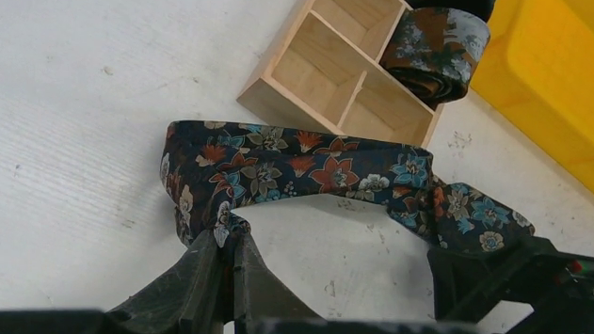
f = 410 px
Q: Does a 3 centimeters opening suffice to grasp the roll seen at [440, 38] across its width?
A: no
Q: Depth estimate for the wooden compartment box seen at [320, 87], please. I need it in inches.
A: The camera is 15.2 inches from the wooden compartment box seen at [320, 87].
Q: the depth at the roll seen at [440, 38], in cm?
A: Maybe 34.0 centimeters.
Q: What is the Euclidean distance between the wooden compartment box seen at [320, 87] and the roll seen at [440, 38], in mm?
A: roughly 108 millimeters
